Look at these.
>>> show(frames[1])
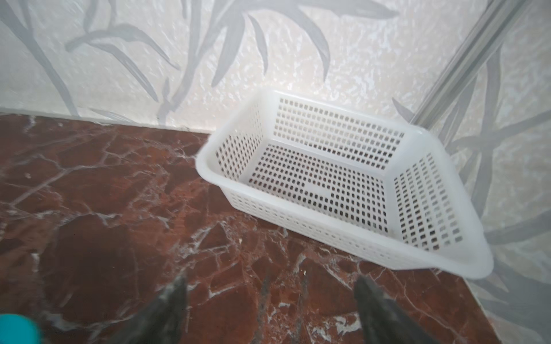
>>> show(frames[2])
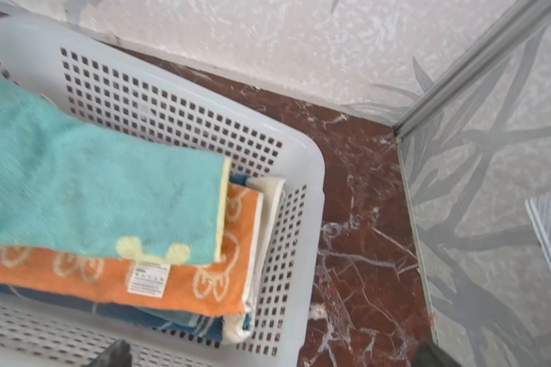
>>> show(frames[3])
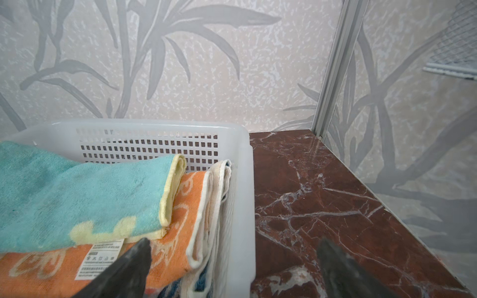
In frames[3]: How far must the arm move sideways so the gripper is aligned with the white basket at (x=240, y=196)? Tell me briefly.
0.9 centimetres to the right, approximately.
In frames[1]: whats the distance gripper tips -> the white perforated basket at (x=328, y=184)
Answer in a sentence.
It's 32.0 centimetres.
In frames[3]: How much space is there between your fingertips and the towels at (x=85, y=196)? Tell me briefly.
Around 21.8 centimetres to the towels at (x=85, y=196).
